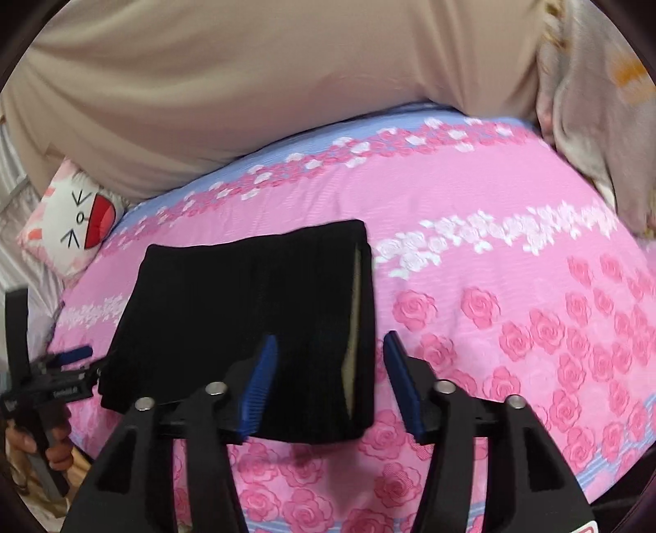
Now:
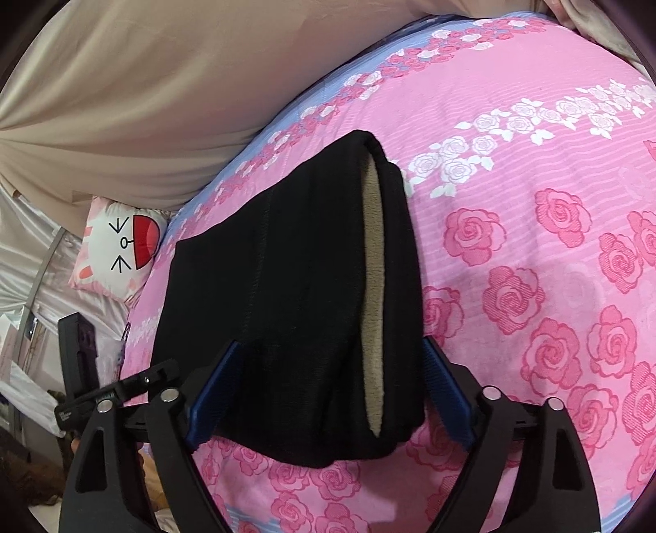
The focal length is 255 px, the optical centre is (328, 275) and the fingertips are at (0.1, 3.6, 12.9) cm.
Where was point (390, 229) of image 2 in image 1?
[364, 298]
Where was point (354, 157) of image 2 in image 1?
[350, 241]
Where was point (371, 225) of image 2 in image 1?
[354, 292]
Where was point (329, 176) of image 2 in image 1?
[329, 249]
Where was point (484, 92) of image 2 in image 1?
[451, 196]
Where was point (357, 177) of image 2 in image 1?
[350, 258]
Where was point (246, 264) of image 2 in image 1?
[241, 294]
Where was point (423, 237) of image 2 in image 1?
[379, 304]
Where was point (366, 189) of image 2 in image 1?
[354, 264]
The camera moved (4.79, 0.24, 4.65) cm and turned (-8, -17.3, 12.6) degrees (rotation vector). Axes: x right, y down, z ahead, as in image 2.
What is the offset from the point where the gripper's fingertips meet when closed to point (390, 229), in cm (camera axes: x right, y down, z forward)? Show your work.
Same point in image 1: (364, 298)
Lens distortion: small
Without the rotation = (364, 298) rotated by (8, 17.3, -12.6) degrees = (449, 245)
Parallax in x = 449 − 390 = 59 px
Pixels from centre = 449 − 328 = 121 px
Depth = (focal length × move right − pixels from centre × move ahead) ÷ parallax = (255 × 4.79 − 121 × 4.65) ÷ 59 = (1221.45 − 562.65) ÷ 59 = 658.8 ÷ 59 = 11.2 cm
Right of the camera = (x − centre x) × depth ÷ focal length = (390 − 328) × 11.2 ÷ 255 = 2.7 cm
Down from the camera = (y − centre y) × depth ÷ focal length = (229 − 275) × 11.2 ÷ 255 = -2.0 cm
Offset = (right, down, depth) − fingertips = (2.7, -2.0, 11.2) − (0.1, 3.6, 12.9) = (2.6, -5.6, -1.7) cm
Between the fingers? no
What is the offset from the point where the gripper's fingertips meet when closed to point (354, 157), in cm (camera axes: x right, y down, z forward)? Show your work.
Same point in image 1: (350, 241)
Lens distortion: small
Without the rotation = (350, 241) rotated by (8, 17.3, -12.6) degrees = (420, 186)
Parallax in x = 420 − 354 = 66 px
Pixels from centre = 420 − 328 = 92 px
Depth = (focal length × move right − pixels from centre × move ahead) ÷ parallax = (255 × 4.79 − 92 × 4.65) ÷ 66 = (1221.45 − 427.8) ÷ 66 = 793.65 ÷ 66 = 12.0 cm
Right of the camera ≈ 1.3 cm
Down from the camera ≈ -6.0 cm
Offset = (right, down, depth) − fingertips = (1.3, -6.0, 12.0) − (0.1, 3.6, 12.9) = (1.2, -9.6, -0.9) cm
Between the fingers? no
